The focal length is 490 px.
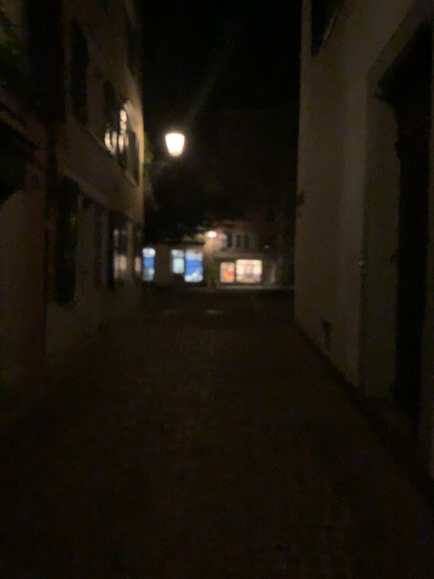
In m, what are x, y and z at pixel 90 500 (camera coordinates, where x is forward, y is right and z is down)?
(2.97, -0.77, 1.32)

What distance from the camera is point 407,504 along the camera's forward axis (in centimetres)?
293

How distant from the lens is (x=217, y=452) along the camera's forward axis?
12.0 feet

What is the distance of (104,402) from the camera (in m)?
4.73

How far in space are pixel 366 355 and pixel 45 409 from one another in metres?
2.99

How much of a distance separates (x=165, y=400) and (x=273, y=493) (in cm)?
198

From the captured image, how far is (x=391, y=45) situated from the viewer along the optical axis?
3914 mm

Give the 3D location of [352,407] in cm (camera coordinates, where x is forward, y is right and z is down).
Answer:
(466, 130, 118)

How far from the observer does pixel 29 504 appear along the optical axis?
2900mm

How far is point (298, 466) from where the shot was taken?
3.44 meters

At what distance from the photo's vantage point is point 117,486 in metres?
3.15

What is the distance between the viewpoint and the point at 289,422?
167 inches

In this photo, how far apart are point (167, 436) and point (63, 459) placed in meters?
0.84

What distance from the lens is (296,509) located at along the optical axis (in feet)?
9.47

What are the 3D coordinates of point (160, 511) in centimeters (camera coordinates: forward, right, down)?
(288, -33, 134)
